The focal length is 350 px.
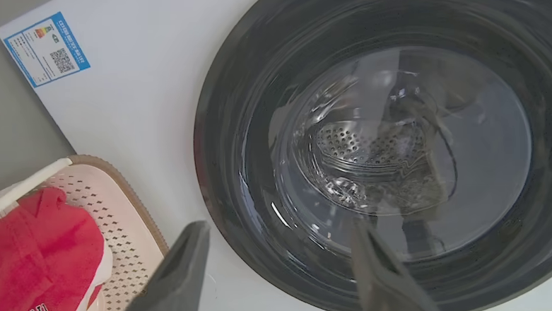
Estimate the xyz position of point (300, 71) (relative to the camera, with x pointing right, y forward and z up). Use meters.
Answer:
(0.026, 0.376, 0.091)

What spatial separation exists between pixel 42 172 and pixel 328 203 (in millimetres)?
347

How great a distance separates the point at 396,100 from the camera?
0.41m

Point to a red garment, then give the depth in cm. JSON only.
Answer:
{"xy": [36, 256], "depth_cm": 37.6}

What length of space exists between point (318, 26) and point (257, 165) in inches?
7.12

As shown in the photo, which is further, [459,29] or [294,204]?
[294,204]

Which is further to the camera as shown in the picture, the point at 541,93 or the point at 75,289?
the point at 75,289

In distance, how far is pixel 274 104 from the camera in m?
0.40

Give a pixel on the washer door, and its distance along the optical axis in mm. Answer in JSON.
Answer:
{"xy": [418, 126], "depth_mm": 419}

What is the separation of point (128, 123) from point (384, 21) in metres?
0.35

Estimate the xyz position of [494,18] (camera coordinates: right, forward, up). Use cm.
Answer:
(19.3, 30.3, 12.2)

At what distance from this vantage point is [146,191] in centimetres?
53.3

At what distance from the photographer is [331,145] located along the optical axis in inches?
17.72

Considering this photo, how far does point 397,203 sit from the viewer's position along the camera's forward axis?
0.48m

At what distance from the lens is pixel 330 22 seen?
336mm

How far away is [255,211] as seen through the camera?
1.518 ft

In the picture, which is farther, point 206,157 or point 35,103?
point 35,103

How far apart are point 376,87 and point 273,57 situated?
12.6 centimetres

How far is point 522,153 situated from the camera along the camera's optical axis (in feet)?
1.22
